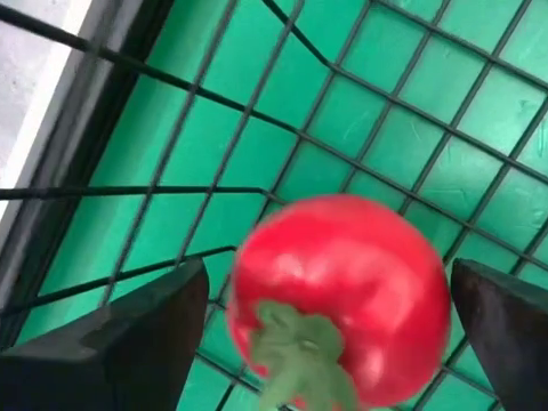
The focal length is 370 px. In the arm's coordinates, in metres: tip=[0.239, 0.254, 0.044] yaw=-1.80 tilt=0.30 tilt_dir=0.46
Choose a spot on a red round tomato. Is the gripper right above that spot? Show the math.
Red round tomato: at (337, 298)
Spot straight below the gripper: (333, 273)
Gap right in the image ≈ 0.003 m
Gap up in the image ≈ 0.003 m
Image right, in the arm's axes = (cos(yaw), sin(yaw)) = (cos(-1.80), sin(-1.80)) = (-0.227, -0.974)
Image up, in the arm's axes = (-sin(yaw), cos(yaw)) = (0.974, -0.227)
Move = gap right × image right + gap up × image up = 0.003 × (-0.227, -0.974) + 0.003 × (0.974, -0.227) = (0.002, -0.004) m
New position = tip + move = (0.239, 0.254) + (0.002, -0.004) = (0.241, 0.250) m
Length of the move = √(0.002² + (-0.004)²) = 0.004 m
Lined up (within 0.02 m)? 0.004 < 0.02, so yes
